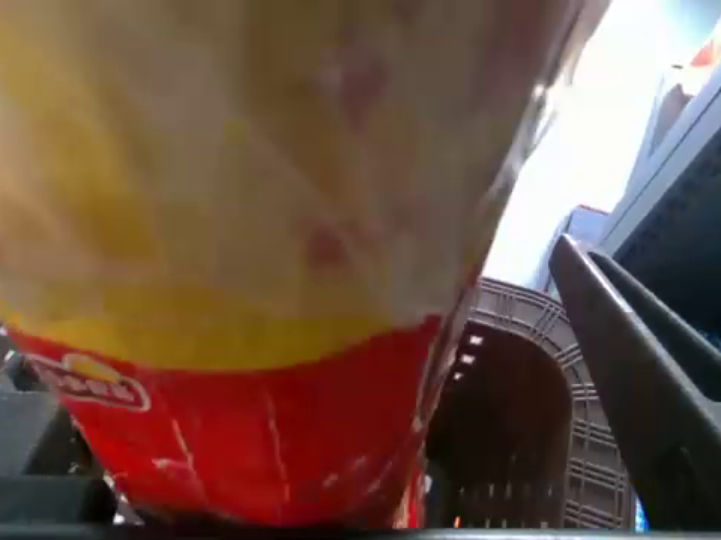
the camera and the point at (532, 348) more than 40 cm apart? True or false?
False
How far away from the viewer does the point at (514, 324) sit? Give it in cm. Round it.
17 cm
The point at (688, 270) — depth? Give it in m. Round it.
0.54 m
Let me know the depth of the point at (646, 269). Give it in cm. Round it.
58 cm
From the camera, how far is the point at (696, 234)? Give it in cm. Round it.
51 cm
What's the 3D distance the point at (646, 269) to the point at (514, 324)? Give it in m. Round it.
0.49 m
